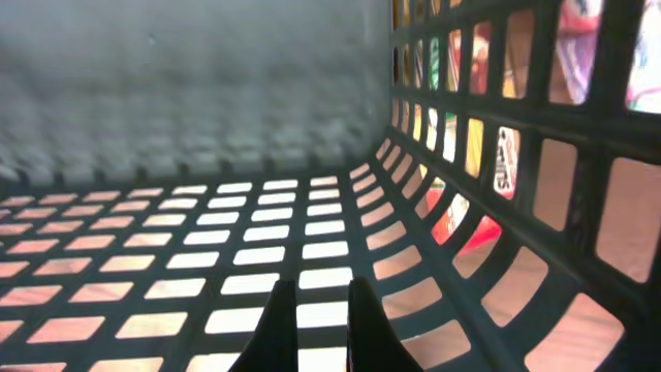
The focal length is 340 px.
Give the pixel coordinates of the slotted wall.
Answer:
[485, 207]

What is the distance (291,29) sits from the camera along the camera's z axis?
26.1 cm
